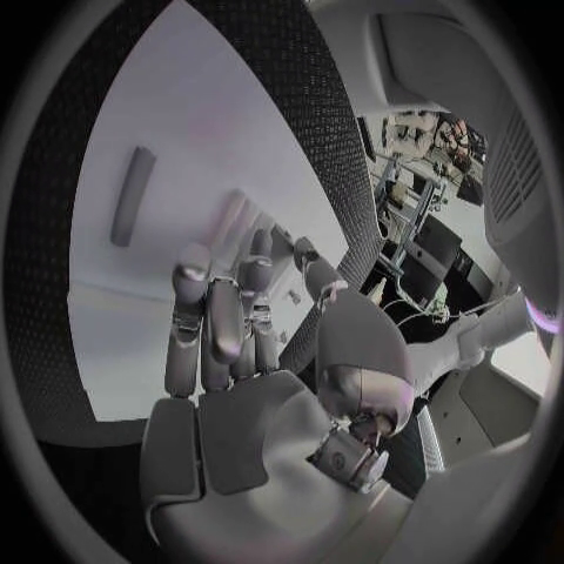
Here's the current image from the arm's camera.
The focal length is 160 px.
The estimated depth of the white board seen at (153, 175) from the camera is 7.5 centimetres.
The estimated depth of point (323, 173) from the camera is 17.4 centimetres.
The estimated depth of point (353, 252) from the camera is 36.5 centimetres.
The estimated depth of point (381, 200) from the camera is 98.8 centimetres.
